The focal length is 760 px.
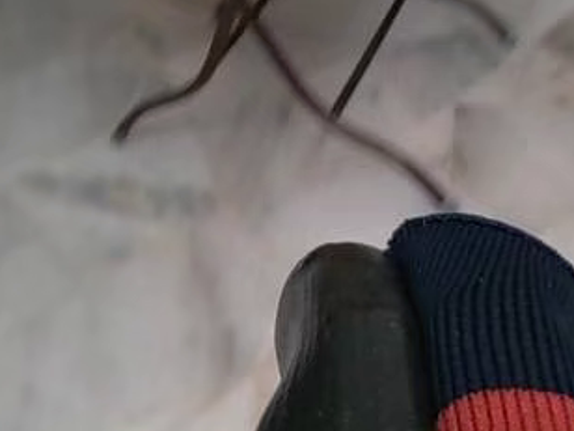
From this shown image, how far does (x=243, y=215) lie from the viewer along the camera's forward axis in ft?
3.855

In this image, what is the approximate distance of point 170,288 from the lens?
109.2cm

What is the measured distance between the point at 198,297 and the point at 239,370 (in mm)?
142

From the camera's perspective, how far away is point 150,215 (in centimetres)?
120.7

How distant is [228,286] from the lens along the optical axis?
1078 millimetres

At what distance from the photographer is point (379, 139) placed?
4.117 feet

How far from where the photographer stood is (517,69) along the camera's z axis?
52.27 inches

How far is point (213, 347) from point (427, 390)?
0.962m

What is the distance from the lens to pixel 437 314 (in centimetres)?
7.1

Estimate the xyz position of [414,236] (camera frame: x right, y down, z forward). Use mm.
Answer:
(16, 2, 90)

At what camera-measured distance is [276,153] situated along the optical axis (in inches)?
49.87

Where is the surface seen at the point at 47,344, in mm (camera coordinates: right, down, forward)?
(-325, 176, 1059)

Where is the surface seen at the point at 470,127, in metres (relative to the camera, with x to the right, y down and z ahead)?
(0.309, -0.147, 1.239)

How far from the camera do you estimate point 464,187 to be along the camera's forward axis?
1143 millimetres
